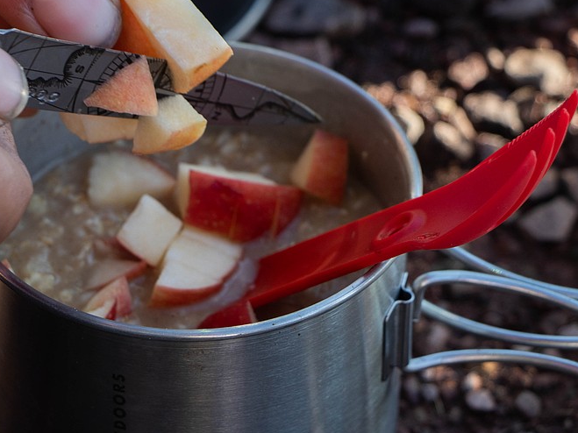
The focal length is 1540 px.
### The surface at (215, 147) vs the apple wedge at pixel (153, 4), which is nearer the lens?
the apple wedge at pixel (153, 4)

### I wonder if the pot rim is further away from the camera than the apple slice with red skin at pixel (234, 202).
no

### The surface at (224, 261) closer than 20 cm to the lens?
no

### Identify the one closer to the camera: the surface at (12, 311) or the surface at (433, 47).
the surface at (12, 311)

